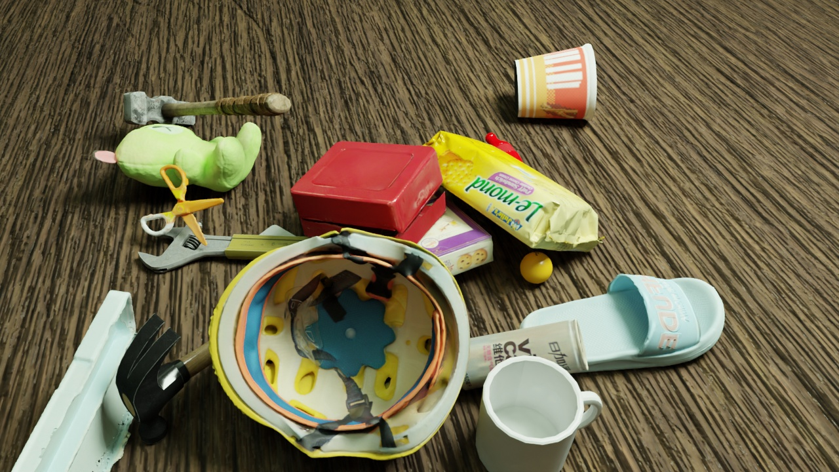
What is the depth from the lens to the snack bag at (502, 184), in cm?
79.5
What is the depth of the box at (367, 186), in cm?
74.8
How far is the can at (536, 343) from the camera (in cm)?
63.0
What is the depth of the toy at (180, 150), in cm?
86.8
